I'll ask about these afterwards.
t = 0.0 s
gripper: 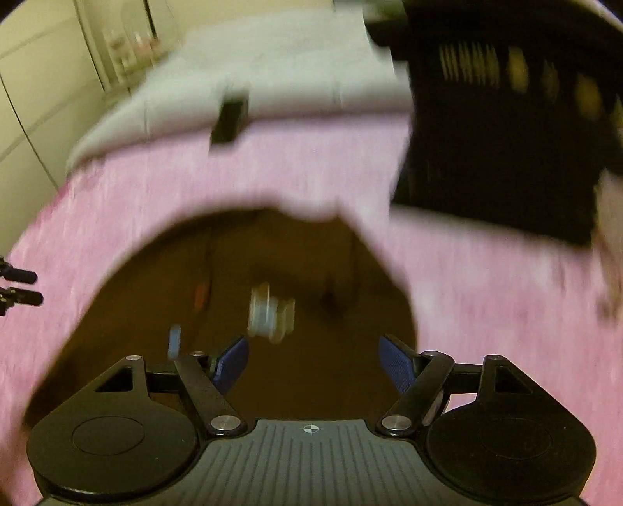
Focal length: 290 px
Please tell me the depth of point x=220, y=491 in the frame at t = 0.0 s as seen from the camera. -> Approximately 3.6 cm.
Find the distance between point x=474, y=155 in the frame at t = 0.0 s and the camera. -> I'd estimate 29.8 cm.
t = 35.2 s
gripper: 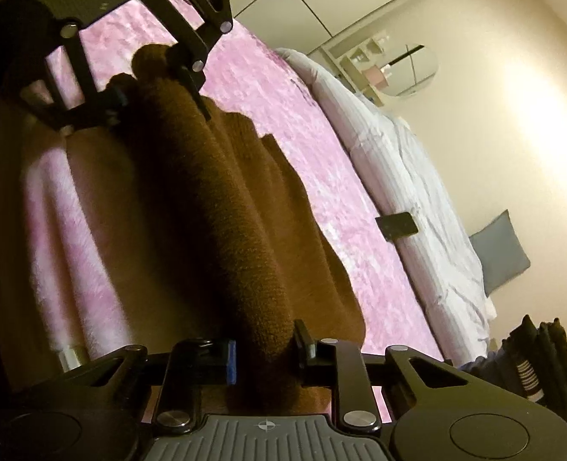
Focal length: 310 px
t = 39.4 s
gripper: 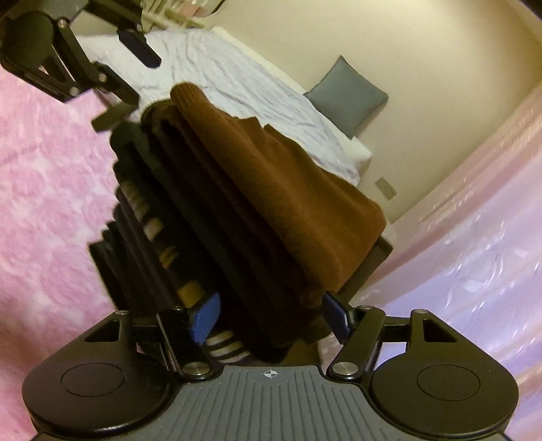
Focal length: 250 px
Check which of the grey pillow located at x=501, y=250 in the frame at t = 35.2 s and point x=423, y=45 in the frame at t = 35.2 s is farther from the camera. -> Point x=423, y=45 in the frame at t = 35.2 s is the more distant one.
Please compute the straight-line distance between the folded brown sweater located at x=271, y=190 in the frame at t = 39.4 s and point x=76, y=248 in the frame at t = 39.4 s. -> Around 45.5 cm, point to point.
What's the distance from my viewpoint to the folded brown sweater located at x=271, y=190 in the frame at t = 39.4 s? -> Close to 19.3 cm.
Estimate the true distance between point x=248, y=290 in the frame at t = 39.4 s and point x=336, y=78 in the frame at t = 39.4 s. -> Just about 161.9 cm.
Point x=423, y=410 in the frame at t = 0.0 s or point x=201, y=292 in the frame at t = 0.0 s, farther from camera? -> That would be point x=201, y=292 in the frame at t = 0.0 s.
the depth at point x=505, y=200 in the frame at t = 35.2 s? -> Roughly 173.9 cm.
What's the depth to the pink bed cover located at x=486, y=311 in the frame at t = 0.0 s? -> I'd say 26.5 cm.
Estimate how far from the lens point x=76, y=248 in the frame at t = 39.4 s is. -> Point x=76, y=248 in the frame at t = 39.4 s sits about 41.4 cm away.
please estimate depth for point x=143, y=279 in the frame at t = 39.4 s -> It's about 32.6 cm away.
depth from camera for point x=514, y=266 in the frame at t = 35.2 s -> Roughly 163.2 cm from the viewpoint.
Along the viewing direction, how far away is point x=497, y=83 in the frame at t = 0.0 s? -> 21.9 cm.
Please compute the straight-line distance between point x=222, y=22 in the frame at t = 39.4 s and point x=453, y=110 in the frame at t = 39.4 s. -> It comes to 176.8 cm.
